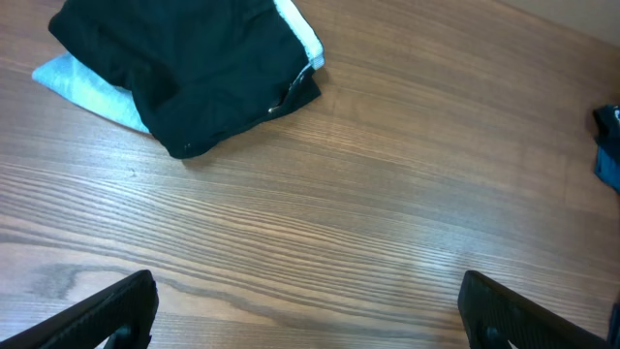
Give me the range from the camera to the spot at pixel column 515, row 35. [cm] Depth: 61.9 cm.
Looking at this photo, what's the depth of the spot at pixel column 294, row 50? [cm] I'd estimate 40.1 cm.
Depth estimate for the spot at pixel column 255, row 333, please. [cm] About 42.7 cm from the camera.
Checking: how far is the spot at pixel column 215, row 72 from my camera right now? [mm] About 396 mm.
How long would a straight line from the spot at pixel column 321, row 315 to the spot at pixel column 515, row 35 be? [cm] They're about 64.3 cm apart.
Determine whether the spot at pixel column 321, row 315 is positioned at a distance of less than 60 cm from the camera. yes
